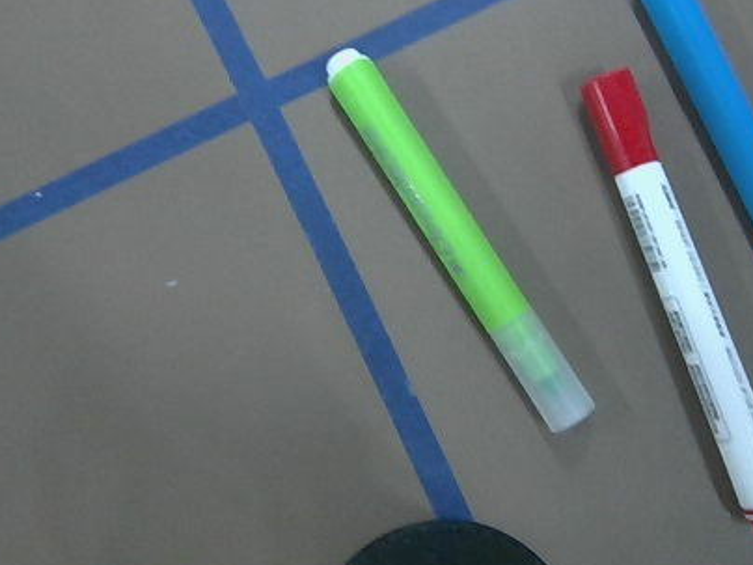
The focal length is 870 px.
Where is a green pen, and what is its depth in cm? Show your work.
Pixel: (548, 381)
Endpoints: (337, 55), (576, 422)
Apparent size = √((576 - 337)² + (422 - 55)²) = 438 px
Actual size ≈ 13.3 cm
Distance from the camera = focal length × actual size / apparent size = 870 × 13.3 / 438 = 26.4 cm
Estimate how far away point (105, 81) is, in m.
0.280
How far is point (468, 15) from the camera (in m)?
0.285
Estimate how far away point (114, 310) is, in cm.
26.9
